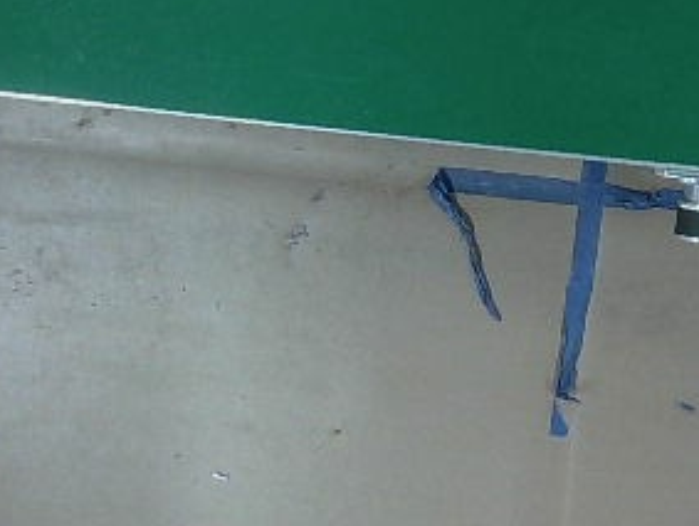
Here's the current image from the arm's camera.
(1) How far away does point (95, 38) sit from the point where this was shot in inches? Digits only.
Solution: 15.9
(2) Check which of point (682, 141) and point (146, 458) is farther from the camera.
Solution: point (146, 458)
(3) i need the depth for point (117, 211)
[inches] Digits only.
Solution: 19.1
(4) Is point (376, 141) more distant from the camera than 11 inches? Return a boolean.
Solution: true
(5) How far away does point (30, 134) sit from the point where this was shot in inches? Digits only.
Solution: 19.1
